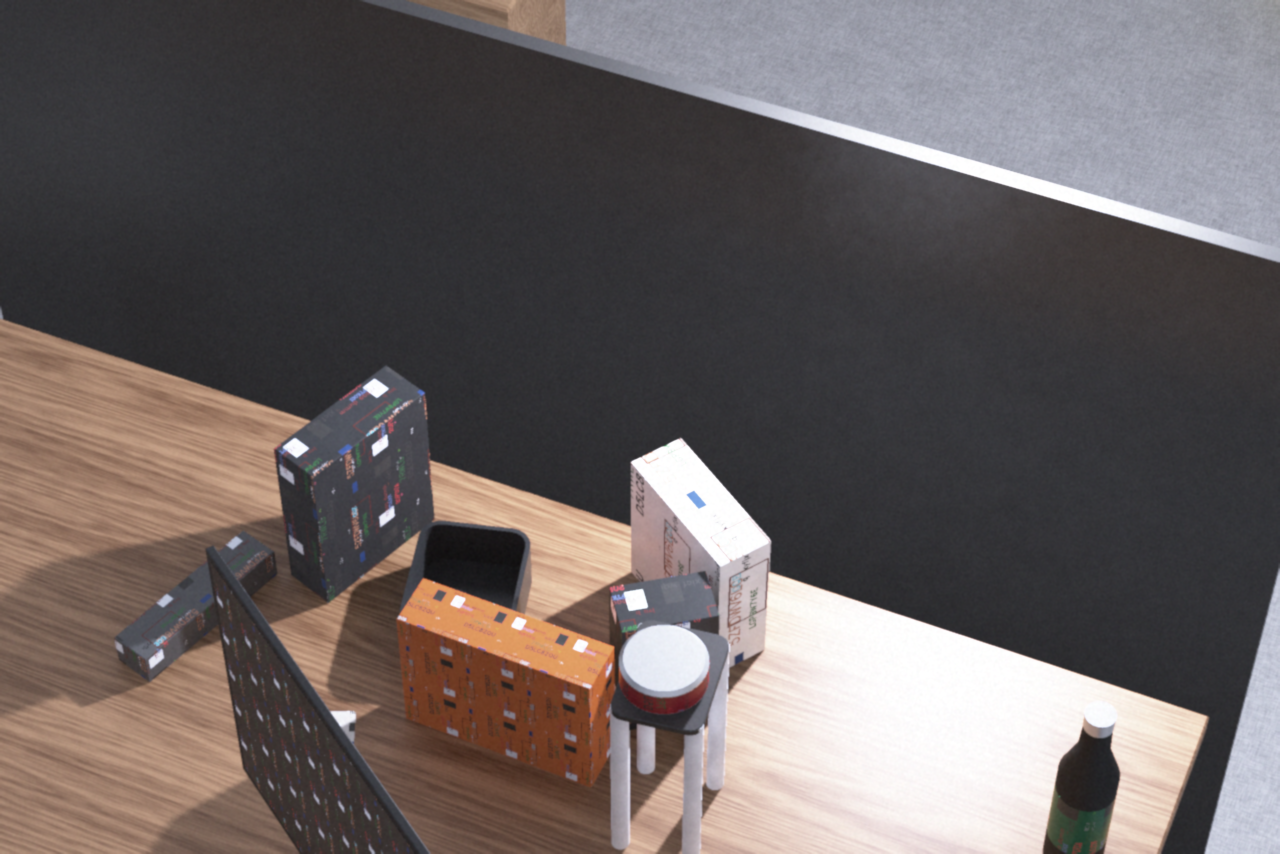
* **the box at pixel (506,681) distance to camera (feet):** 9.3
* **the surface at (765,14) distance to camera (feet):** 15.8
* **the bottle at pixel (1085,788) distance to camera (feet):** 9.0
